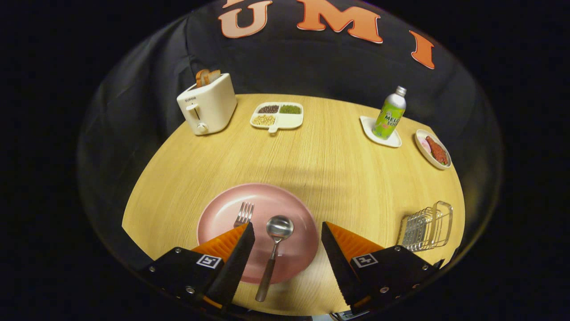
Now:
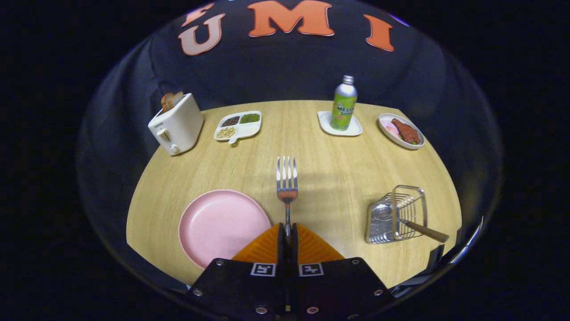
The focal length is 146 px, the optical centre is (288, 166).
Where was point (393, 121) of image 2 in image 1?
[427, 139]
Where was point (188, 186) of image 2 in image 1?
[213, 172]
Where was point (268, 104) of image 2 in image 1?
[309, 99]
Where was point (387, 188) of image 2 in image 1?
[419, 203]
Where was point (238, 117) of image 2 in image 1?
[277, 107]
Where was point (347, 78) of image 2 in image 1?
[400, 89]
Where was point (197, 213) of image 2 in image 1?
[224, 207]
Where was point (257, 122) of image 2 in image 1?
[298, 115]
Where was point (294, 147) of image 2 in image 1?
[338, 148]
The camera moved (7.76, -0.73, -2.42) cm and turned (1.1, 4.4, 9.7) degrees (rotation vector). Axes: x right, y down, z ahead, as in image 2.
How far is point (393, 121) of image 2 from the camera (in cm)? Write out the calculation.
Match in image 1: (427, 139)
Lens distortion: too large to triangulate
Depth ≈ 42.6 cm
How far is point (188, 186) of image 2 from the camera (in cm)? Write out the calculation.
Match in image 1: (213, 172)
Lens distortion: too large to triangulate
Depth ≈ 32.8 cm
